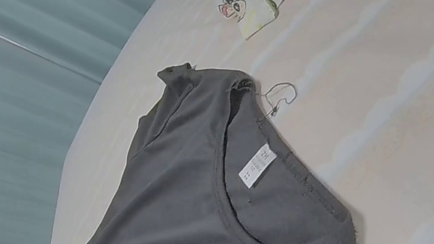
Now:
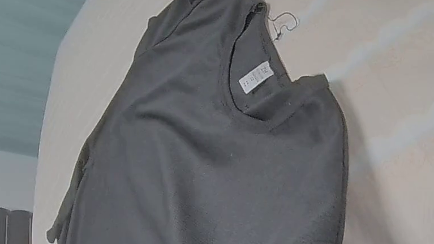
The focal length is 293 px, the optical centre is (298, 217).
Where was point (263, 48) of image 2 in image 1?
[260, 129]
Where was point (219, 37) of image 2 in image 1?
[209, 126]
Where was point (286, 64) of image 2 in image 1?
[289, 142]
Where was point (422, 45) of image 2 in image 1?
out of view
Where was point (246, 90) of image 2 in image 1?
[248, 183]
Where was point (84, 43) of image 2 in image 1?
[86, 151]
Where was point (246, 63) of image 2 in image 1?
[243, 151]
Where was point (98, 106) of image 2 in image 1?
[98, 215]
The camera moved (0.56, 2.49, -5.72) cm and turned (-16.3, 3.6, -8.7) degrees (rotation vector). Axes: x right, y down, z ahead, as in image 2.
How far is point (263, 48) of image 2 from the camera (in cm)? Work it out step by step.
In image 1: (260, 129)
Lens distortion: too large to triangulate
Depth ≈ 24.8 cm
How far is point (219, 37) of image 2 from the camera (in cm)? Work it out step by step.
In image 1: (209, 126)
Lens distortion: too large to triangulate
Depth ≈ 28.5 cm
